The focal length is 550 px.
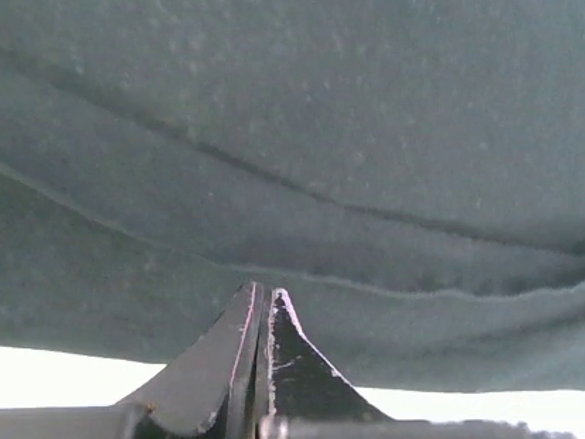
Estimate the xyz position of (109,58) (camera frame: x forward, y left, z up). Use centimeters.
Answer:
(17.9, 6.0, 5.3)

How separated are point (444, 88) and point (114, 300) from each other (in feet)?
0.516

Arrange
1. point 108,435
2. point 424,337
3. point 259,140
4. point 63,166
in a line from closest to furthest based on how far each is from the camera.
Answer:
1. point 108,435
2. point 63,166
3. point 259,140
4. point 424,337

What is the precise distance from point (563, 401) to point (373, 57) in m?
0.243

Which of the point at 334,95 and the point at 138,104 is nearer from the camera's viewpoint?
the point at 138,104

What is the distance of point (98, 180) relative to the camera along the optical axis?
188 millimetres

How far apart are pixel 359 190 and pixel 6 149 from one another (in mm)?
132

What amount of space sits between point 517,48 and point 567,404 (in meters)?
0.217

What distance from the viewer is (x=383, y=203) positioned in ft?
0.776

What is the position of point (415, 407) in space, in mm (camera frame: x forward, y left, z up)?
(282, -63, -95)

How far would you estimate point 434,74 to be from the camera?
226 mm

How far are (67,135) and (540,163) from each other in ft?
0.689

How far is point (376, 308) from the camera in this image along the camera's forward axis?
0.828ft

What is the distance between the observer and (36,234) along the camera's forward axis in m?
0.187

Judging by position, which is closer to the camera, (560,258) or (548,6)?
(548,6)

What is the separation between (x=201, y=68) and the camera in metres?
0.191

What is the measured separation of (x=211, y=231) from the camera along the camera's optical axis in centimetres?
21.1

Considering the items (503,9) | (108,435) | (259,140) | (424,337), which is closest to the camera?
(108,435)

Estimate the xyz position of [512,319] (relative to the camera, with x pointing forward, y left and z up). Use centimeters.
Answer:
(28.9, -11.5, -5.2)

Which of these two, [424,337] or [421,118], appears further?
[424,337]

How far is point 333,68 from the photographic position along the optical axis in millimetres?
209

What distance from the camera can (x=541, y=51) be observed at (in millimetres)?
243

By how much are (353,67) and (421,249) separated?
90 mm
